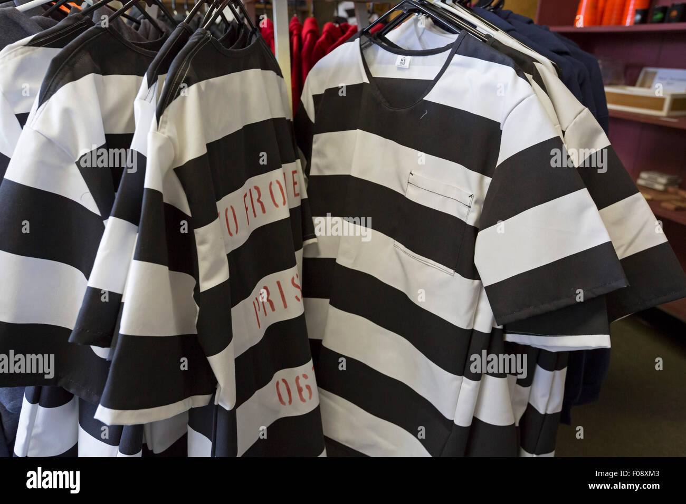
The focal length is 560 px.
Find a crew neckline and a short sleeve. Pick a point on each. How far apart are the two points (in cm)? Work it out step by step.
Crew neckline: pixel (405, 52), depth ≈ 87.2 cm
Short sleeve: pixel (541, 226), depth ≈ 71.9 cm
Offset across the image ≈ 31.9 cm
Depth offset = 87.2 - 71.9 = 15.3 cm
Straight-line distance = sqrt(offset across the image^2 + depth offset^2) = sqrt(31.9^2 + 15.3^2) = 35.4 cm
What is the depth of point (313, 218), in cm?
95.8
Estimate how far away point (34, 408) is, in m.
0.772
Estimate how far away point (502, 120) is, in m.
0.759
